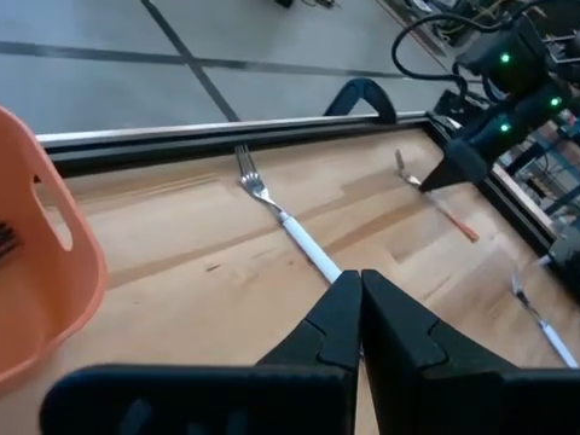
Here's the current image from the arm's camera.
The scene depth at point (151, 291) is twenty-eight centimetres.
Point (429, 254) and point (151, 291) sit about thirty-three centimetres from each other.
The vector from point (511, 317) to point (279, 51) has a length of two hundred fifty-five centimetres.
In the comparison between point (429, 254) and point (279, 51), the closer to the camera is point (429, 254).
Point (248, 184) and point (353, 91) are thirty-two centimetres apart.
The camera sees point (248, 184) at a depth of thirty-nine centimetres.
